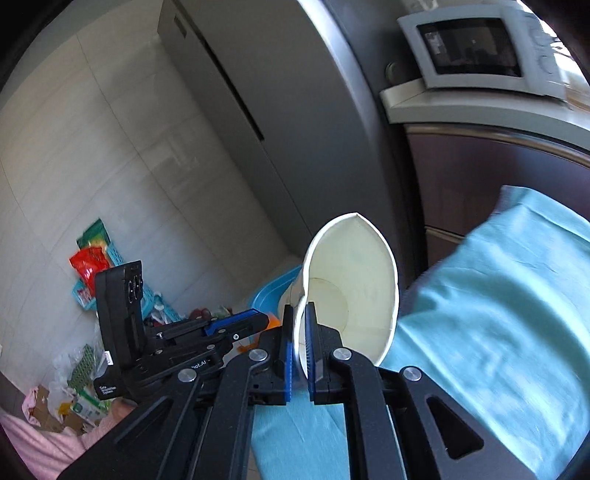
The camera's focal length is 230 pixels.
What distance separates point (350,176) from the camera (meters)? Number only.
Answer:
0.600
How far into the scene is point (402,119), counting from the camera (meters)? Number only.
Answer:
0.421
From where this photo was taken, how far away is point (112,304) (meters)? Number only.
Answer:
0.121
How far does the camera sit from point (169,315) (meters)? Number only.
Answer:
1.023
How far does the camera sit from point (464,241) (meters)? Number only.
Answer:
0.186
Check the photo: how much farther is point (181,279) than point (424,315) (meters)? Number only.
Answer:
1.043
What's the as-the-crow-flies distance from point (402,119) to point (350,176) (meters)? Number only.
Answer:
0.226
